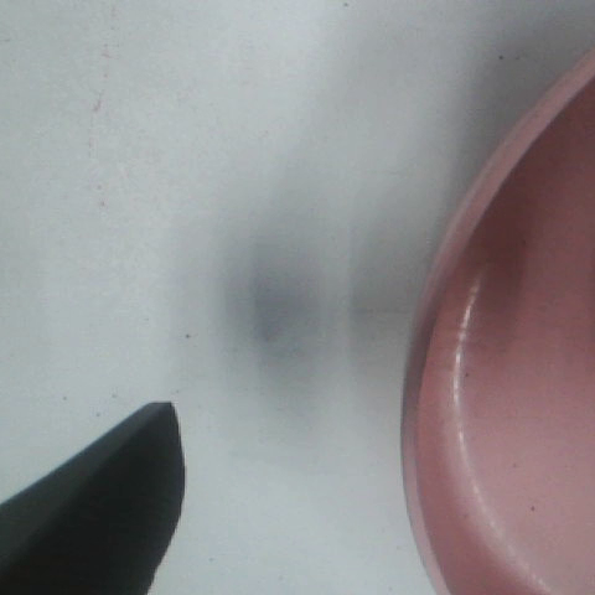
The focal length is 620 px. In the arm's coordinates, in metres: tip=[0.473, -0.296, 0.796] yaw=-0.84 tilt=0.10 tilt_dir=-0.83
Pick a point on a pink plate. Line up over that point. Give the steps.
Pink plate: pixel (544, 309)
Going straight down, the gripper lands at: (369, 346)
Offset right in the picture ≈ 0.044 m
Offset up in the picture ≈ 0.009 m
Picture right, in the arm's axes = (cos(yaw), sin(yaw)) = (cos(-0.84), sin(-0.84)) = (0.667, -0.745)
Picture up, in the arm's axes = (-sin(yaw), cos(yaw)) = (0.745, 0.667)
Move = offset right × picture right + offset up × picture up = 0.044 × (0.667, -0.745) + 0.009 × (0.745, 0.667) = (0.036, -0.027) m
New position = tip + move = (0.473, -0.296) + (0.036, -0.027) = (0.509, -0.323) m
Distance to move = √(0.036² + (-0.027)²) = 0.045 m
Lined up to begin with (within 0.02 m)? 0.045 ≥ 0.02, so no
